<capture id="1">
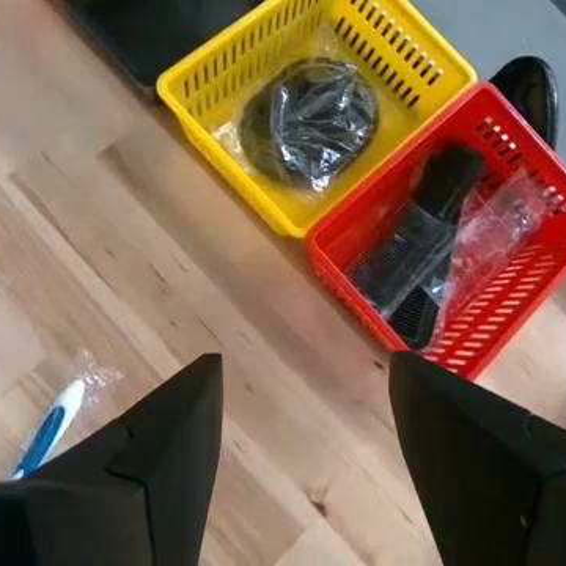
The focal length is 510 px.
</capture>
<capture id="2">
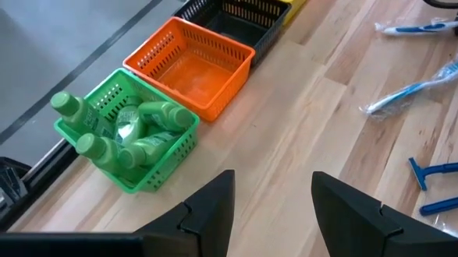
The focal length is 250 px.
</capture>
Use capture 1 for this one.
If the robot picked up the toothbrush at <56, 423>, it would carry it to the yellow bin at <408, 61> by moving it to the right in the frame.
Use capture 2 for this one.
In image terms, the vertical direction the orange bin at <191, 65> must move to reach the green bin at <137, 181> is down.
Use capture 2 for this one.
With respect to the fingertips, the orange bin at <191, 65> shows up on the left side of the frame.
